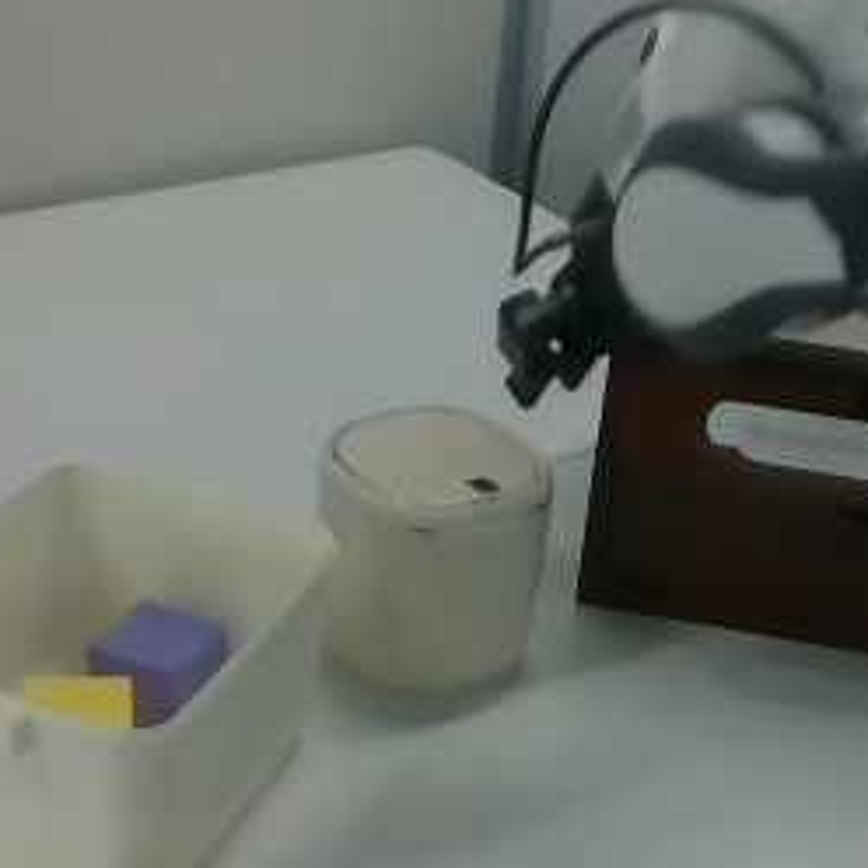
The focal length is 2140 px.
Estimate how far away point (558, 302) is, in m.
1.091
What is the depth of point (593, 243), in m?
1.063
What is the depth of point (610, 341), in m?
1.164
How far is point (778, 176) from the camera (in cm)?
83.2
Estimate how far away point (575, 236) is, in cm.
107.5
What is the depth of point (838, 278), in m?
0.825
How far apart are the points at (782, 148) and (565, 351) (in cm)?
29.5
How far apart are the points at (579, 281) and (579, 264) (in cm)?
0.9
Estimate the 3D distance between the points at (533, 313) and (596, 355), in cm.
9.7
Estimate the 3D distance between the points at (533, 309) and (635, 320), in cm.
7.4
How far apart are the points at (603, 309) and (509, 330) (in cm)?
5.0
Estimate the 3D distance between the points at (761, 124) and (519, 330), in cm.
24.2
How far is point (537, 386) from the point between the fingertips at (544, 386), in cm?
3.2
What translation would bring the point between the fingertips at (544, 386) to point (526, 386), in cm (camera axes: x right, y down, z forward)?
-1.1, 0.5, -3.6
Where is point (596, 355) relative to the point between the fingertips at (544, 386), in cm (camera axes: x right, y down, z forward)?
2.8, -1.4, -2.2
